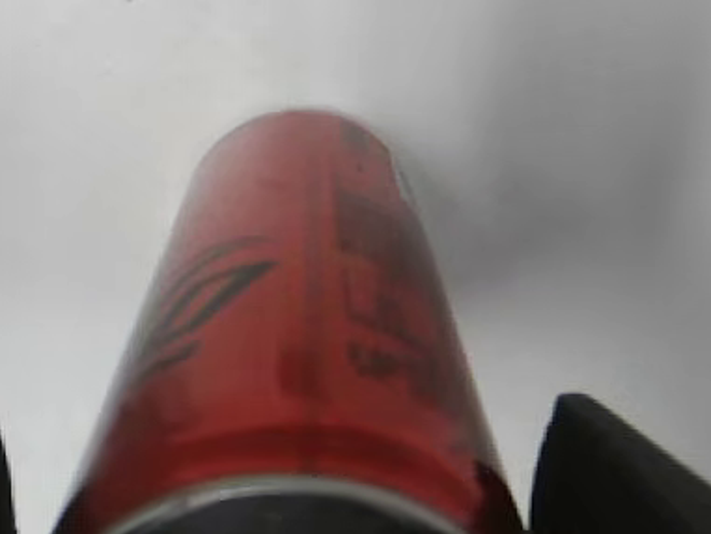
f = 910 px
Query: Could you estimate how far the point at x=667, y=394 is from the camera, in meters? Tell me briefly.
Result: About 0.233 m from the camera.
Query: Length of the straight line joining the cola at x=290, y=340 and the point at x=19, y=223, in meters? Tell me briefly.
Result: Around 0.125 m, point to point.
Query: Guess how far the cola at x=290, y=340 is from the lens. (Unit: meters) Answer in a sentence.
Result: I'd estimate 0.106 m.
Query: is the point at x=680, y=435 more distant from the lens than the point at x=435, y=445
(Y/N)
Result: Y
Query: What depth would a depth sensor at the camera report for the point at x=19, y=223, in meters? Answer in a sentence.
Result: The depth is 0.207 m.
Query: distance from camera to the point at x=204, y=62, in meters? Tell me briefly.
Result: 0.194 m from the camera.
Query: If I drew a straight line from the point at x=435, y=445 to the point at x=680, y=435, how long would it be, in meters? Tell me briefly.
Result: roughly 0.161 m
